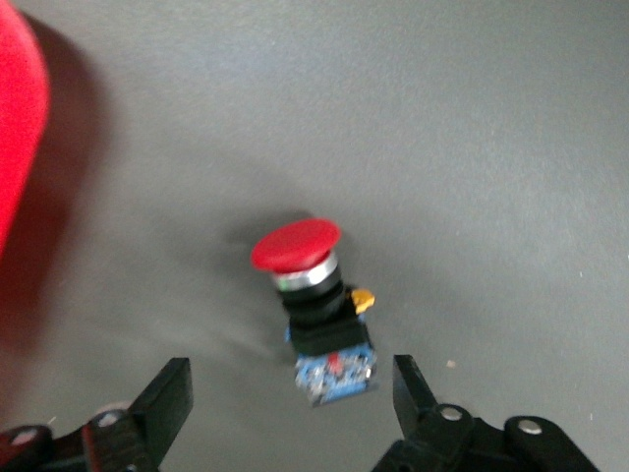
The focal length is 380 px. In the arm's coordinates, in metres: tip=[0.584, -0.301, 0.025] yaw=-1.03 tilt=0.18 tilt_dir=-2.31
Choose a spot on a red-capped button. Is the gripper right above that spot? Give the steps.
Red-capped button: pixel (302, 243)
Spot straight below the gripper: (293, 380)
Error right in the picture ~ 0.006 m
Error up in the picture ~ 0.062 m
Picture right, in the arm's axes = (cos(yaw), sin(yaw)) = (cos(-1.03), sin(-1.03)) = (0.515, -0.857)
Picture up, in the arm's axes = (-sin(yaw), cos(yaw)) = (0.857, 0.515)
Move = error right * picture right + error up * picture up = 0.006 * (0.515, -0.857) + 0.062 * (0.857, 0.515) = (0.056, 0.027) m
Target = tip + move = (0.584, -0.301) + (0.056, 0.027) = (0.640, -0.274) m
Distance to move = sqrt(0.056**2 + 0.027**2) = 0.062 m
Lined up (within 0.02 m)? 0.062 >= 0.02, so no
